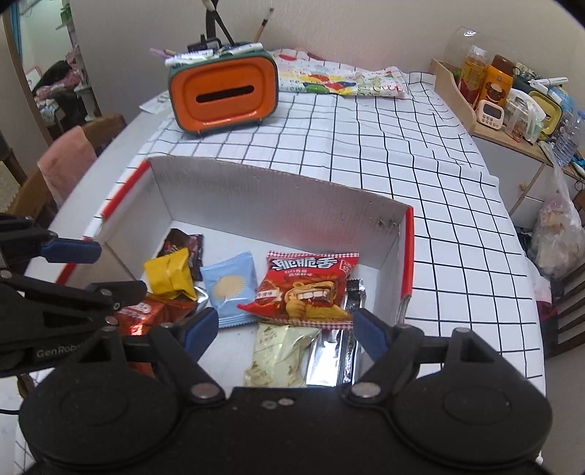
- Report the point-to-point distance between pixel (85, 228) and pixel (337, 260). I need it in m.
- 0.377 m
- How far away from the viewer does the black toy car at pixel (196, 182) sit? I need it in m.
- no black toy car in this image
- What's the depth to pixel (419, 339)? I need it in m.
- 0.082 m
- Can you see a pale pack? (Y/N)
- Y
